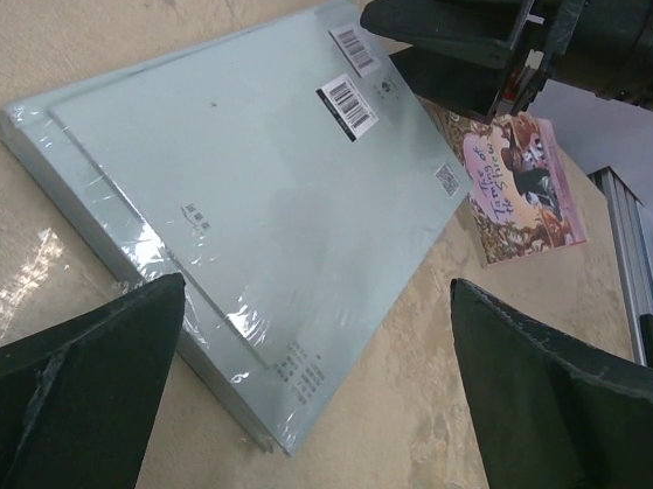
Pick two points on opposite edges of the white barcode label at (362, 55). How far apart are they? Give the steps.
Physical size ≈ 3.2 cm
Endpoints: (342, 27), (373, 71)
Size in the image = √((373 − 342)² + (71 − 27)²) = 54 px
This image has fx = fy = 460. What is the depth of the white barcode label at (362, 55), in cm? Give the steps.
Depth = focal length × physical size ÷ size in the image = 460 × 3.2 ÷ 54 = 27.3 cm
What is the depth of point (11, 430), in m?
0.070
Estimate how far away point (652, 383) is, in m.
0.069
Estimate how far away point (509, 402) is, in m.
0.097
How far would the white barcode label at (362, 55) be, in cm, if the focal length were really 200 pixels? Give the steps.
Depth = focal length × physical size ÷ size in the image = 200 × 3.2 ÷ 54 = 11.9 cm
